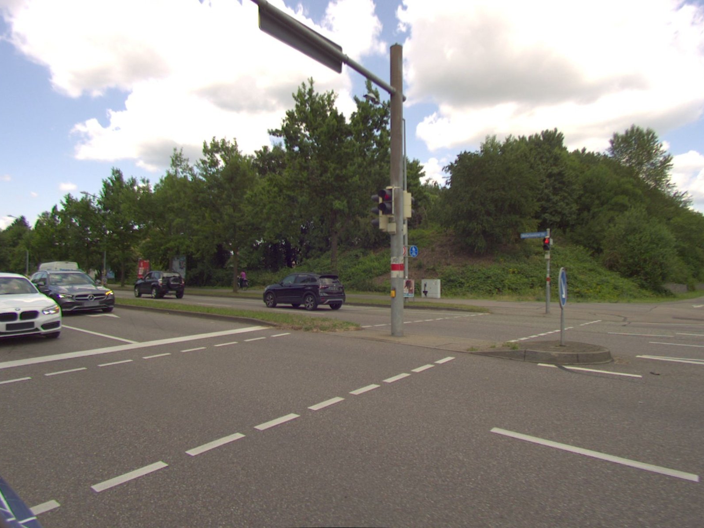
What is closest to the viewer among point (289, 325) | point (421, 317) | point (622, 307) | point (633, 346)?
point (633, 346)

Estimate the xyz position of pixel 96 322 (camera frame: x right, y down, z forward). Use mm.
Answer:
(-7166, 1590, 12126)

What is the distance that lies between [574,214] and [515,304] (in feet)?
74.6

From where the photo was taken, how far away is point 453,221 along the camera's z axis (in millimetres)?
32016

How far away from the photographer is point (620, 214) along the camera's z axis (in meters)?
42.4

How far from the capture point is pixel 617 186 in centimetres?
4372

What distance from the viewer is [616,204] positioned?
142ft

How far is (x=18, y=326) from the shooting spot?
27.7 feet

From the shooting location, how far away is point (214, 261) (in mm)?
49647

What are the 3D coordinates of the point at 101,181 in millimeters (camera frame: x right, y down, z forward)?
(-25744, -8225, 44512)

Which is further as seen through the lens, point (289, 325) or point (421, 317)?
point (421, 317)

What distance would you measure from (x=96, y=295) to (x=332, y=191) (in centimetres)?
1368

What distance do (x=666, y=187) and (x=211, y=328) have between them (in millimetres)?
49713

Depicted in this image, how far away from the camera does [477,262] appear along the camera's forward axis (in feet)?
106

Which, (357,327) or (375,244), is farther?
(375,244)

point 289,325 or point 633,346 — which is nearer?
point 633,346

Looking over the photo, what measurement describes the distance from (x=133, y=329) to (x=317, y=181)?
1471 centimetres

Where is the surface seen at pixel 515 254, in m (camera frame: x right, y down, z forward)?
(12.12, -0.67, 33.01)

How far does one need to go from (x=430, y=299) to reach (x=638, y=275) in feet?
63.5

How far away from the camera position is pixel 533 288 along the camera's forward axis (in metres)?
28.9

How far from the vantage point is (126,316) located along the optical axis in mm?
13200

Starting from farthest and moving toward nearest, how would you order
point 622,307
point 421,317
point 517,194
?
point 517,194 > point 622,307 > point 421,317

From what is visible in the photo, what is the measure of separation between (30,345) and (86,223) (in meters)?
48.9
